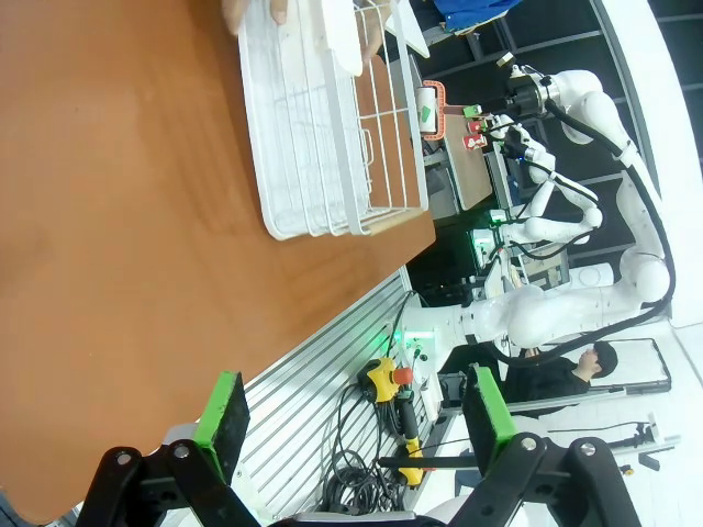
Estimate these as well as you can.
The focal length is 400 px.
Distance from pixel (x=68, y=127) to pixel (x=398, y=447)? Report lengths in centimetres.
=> 95.8 centimeters or so.
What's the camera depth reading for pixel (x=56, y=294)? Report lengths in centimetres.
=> Looks like 26.8 centimeters.
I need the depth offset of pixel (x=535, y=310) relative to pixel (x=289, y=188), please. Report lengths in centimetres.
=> My estimate is 31.9 centimeters.
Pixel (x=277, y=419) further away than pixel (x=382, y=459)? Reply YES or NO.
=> NO
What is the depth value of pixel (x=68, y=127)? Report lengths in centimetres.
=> Close to 29.1 centimeters.
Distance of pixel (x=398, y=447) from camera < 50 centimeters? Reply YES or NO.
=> NO
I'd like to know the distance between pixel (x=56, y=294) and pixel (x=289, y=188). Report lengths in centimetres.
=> About 34.7 centimeters apart.
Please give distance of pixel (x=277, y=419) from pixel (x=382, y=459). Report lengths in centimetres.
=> I get 31.7 centimeters.
